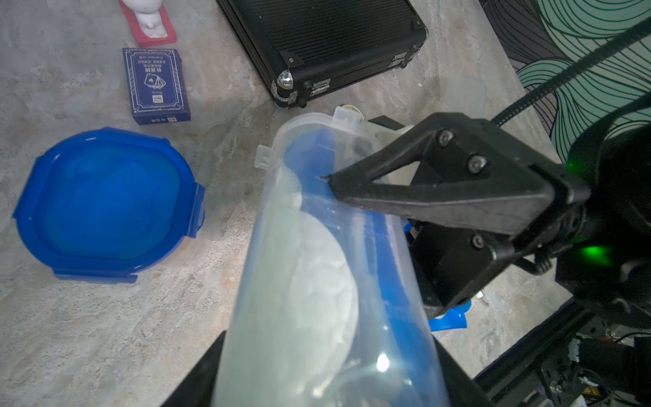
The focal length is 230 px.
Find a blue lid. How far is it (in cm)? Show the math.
Pixel: (109, 208)
Opposite edges: (60, 142), (151, 265)
Apparent size = √((151 - 60)² + (265 - 142)²) = 153 px
Actual size ≈ 8.6 cm
Distance from the camera = focal length × actual size / apparent size = 230 × 8.6 / 153 = 12.9 cm
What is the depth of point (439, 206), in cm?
9.2
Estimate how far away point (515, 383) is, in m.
0.349
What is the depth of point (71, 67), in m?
0.279
